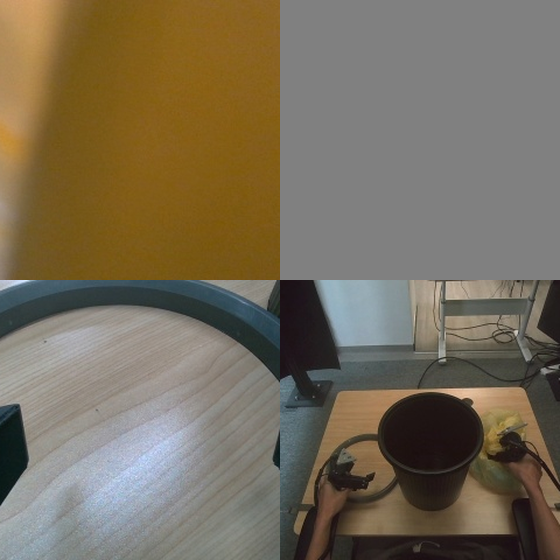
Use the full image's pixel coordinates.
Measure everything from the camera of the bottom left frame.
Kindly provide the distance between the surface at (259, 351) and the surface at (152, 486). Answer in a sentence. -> Between the surface at (259, 351) and the surface at (152, 486), the distance is 11.5 cm.
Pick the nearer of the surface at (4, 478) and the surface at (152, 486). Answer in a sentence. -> Between the surface at (4, 478) and the surface at (152, 486), the one that comes first in depth is the surface at (4, 478).
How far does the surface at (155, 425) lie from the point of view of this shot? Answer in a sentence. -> Along the camera's viewing axis, the surface at (155, 425) is 14.7 cm out.
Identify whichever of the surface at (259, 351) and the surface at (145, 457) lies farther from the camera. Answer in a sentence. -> Of the surface at (259, 351) and the surface at (145, 457), the more distant from the viewpoint is the surface at (259, 351).
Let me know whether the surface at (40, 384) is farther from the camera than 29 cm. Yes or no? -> No
